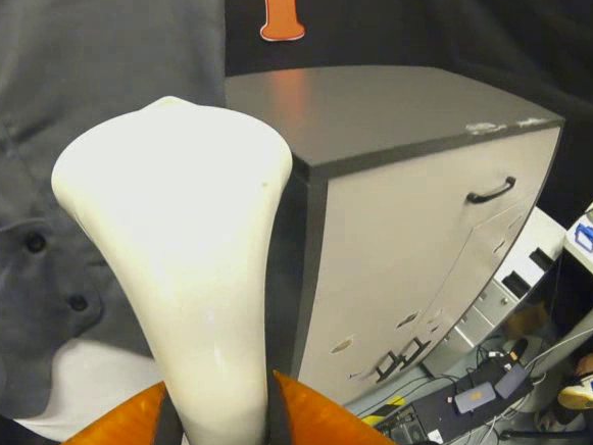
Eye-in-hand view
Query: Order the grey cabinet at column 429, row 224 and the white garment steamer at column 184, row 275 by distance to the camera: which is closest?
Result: I'd say the white garment steamer.
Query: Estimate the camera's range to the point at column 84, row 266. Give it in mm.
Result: Roughly 227 mm.
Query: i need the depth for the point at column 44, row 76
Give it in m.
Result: Estimated at 0.151 m.
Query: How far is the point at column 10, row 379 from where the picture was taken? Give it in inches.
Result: 8.4 in or so.
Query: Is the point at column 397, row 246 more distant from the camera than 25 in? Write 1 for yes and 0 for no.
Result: 0
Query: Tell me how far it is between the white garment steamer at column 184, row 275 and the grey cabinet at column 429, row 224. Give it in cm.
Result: Straight line: 29.3 cm.
